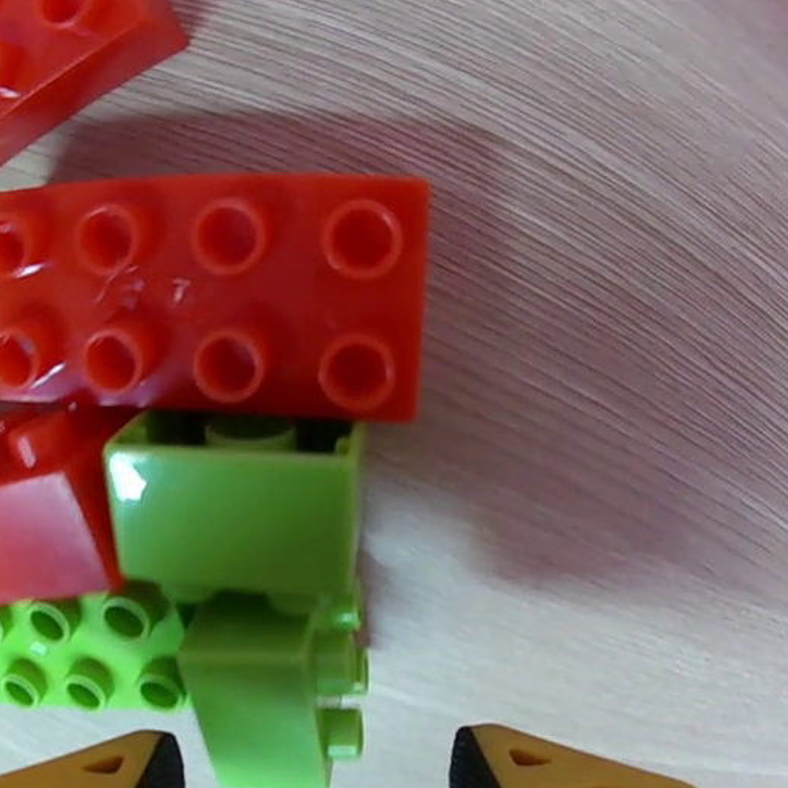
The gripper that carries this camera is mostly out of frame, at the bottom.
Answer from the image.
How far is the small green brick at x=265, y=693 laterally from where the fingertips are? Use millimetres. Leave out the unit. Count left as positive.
8

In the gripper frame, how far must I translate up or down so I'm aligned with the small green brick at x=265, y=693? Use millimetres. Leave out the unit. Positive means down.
-12

